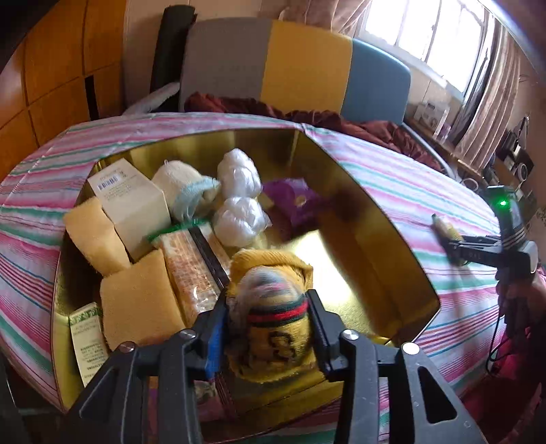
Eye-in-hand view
| the surface at (175,184) z distance from camera | 17.7 cm |
| which nearer the surface at (398,175) vs the gold box @ (369,218) | The gold box @ (369,218) |
| closer: the surface at (234,71) or the surface at (268,189) | The surface at (268,189) |
| depth reading for the yellow sock roll @ (273,307) | 8.2 cm |
